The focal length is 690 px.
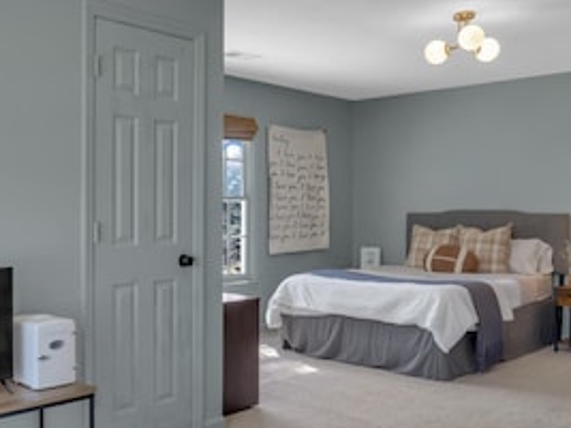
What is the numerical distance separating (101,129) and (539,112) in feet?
16.5

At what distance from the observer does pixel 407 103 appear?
7819 millimetres

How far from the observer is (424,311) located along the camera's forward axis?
5.08m

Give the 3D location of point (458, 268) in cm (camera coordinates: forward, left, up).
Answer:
(663, -158, -51)

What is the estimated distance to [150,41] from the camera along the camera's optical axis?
11.3 feet

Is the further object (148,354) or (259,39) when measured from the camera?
(259,39)

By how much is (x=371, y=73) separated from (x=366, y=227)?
214cm

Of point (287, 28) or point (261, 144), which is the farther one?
point (261, 144)

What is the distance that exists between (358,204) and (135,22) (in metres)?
5.17

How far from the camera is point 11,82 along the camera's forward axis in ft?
9.39

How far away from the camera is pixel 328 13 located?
15.1ft

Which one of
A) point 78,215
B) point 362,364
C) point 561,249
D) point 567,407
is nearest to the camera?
point 78,215

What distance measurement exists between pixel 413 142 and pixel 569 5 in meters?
3.25

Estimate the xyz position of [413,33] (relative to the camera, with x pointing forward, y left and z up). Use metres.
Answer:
(5.15, -0.90, 1.30)

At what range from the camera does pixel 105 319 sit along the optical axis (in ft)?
10.6

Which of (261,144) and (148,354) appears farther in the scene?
(261,144)

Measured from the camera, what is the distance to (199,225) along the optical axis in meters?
3.70

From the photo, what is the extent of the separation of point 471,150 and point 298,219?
1.90 metres

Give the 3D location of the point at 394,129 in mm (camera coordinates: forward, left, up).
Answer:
(7924, -1185, 940)

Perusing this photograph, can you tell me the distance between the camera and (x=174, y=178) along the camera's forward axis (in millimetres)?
3562

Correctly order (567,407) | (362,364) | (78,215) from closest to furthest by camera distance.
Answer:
(78,215), (567,407), (362,364)

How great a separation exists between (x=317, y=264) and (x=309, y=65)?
243 cm

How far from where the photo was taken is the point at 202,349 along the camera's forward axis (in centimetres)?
370
